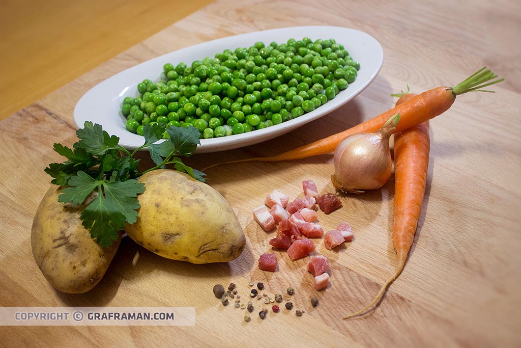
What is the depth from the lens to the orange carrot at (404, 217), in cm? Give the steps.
Edges: (410, 89), (363, 315)
Actual span across the view ≈ 18.1 cm
Span in pixels = √((410 − 363)² + (315 − 89)²) = 231 px
Focal length ≈ 570 px
Depth = focal length × actual span ÷ span in pixels = 570 × 18.1 ÷ 231 = 44.7 cm
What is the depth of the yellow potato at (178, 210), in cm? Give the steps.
Edges: (125, 229), (243, 230)
Actual span across the view ≈ 8.2 cm
Span in pixels = √((243 − 125)² + (230 − 229)²) = 118 px
Depth = focal length × actual span ÷ span in pixels = 570 × 8.2 ÷ 118 = 39.6 cm
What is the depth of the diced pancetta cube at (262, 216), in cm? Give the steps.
Edges: (257, 207), (272, 230)
Actual span across the view ≈ 2.2 cm
Span in pixels = √((272 − 257)² + (230 − 207)²) = 27 px
Depth = focal length × actual span ÷ span in pixels = 570 × 2.2 ÷ 27 = 46.4 cm
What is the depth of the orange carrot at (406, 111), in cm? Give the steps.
Edges: (205, 169), (490, 69)
Actual span across the view ≈ 25.4 cm
Span in pixels = √((490 − 205)² + (169 − 69)²) = 302 px
Depth = focal length × actual span ÷ span in pixels = 570 × 25.4 ÷ 302 = 47.9 cm
